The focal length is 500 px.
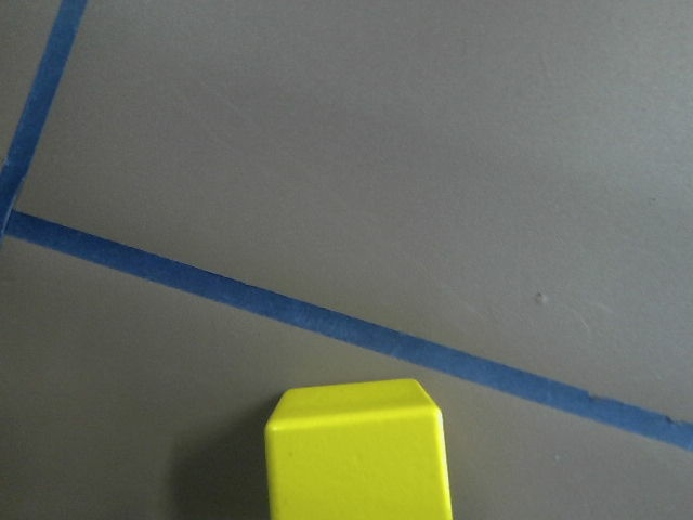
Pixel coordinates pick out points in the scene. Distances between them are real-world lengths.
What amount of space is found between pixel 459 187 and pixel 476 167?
0.010m

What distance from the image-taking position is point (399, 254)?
0.189 m

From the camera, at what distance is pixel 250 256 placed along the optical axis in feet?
0.617

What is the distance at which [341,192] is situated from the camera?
7.47 inches

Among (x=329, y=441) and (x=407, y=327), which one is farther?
(x=407, y=327)

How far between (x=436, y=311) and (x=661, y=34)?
13.9cm

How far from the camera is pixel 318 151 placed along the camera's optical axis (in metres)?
0.191

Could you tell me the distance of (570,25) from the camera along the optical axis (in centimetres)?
19.5

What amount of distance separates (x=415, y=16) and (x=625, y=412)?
0.169m

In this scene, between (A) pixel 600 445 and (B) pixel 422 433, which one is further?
(A) pixel 600 445

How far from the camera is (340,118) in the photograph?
19.1 cm

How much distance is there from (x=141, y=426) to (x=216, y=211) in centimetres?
8.3

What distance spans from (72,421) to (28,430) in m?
0.016

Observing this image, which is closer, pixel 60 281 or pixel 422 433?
pixel 422 433

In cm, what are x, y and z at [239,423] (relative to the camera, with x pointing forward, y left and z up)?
(18.5, 3.9, -5.9)

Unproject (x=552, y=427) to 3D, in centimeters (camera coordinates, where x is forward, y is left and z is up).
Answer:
(18.6, -7.6, -6.1)

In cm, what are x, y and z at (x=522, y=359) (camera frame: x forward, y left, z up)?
(18.7, -6.5, -3.6)

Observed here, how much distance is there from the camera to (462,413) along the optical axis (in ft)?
0.609

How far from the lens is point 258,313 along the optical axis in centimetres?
18.7

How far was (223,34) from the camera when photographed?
0.633 ft

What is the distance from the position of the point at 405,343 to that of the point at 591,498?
0.088 metres
